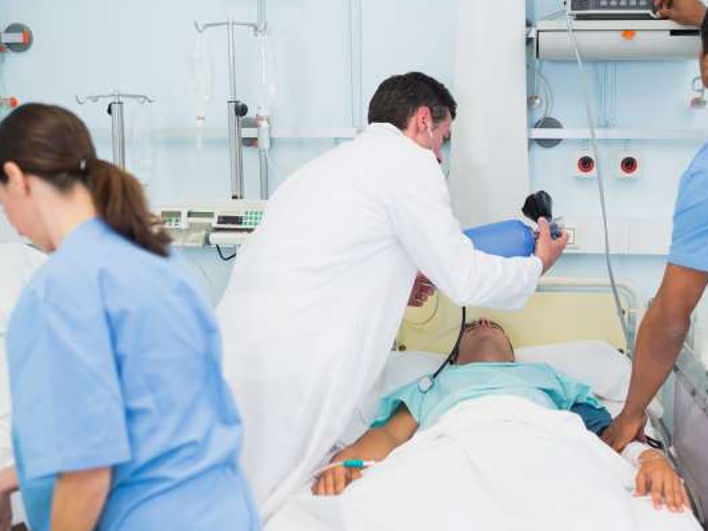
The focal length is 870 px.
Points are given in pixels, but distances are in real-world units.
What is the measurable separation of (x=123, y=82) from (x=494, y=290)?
167cm

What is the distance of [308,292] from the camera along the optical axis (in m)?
1.88

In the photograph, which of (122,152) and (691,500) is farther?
(122,152)

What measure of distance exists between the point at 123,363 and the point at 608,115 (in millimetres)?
2110

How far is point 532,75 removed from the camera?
2.79 meters

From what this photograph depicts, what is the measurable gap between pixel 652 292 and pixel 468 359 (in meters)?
0.76

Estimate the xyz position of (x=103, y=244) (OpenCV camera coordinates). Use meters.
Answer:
(-0.33, -0.03, 1.15)

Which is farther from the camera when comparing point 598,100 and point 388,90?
point 598,100

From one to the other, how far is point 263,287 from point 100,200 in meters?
0.74

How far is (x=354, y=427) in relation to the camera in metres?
2.38

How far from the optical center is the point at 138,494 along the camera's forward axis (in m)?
1.20

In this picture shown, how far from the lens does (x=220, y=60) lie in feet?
9.70

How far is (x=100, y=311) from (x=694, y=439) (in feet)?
5.19

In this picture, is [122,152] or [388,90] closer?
[388,90]

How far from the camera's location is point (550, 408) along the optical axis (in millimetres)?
2068

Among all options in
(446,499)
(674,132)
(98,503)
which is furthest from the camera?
(674,132)

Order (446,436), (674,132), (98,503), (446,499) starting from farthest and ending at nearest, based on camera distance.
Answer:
(674,132) > (446,436) > (446,499) > (98,503)

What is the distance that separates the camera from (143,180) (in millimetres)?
3065

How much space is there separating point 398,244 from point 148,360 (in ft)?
3.18

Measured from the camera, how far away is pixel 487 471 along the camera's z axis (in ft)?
5.72

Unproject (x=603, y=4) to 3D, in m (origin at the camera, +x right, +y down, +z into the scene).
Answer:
(0.71, -0.74, 2.48)

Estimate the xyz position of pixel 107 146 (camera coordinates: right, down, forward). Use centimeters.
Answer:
(-88, -42, 310)

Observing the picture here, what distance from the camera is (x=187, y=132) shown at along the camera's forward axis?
298cm
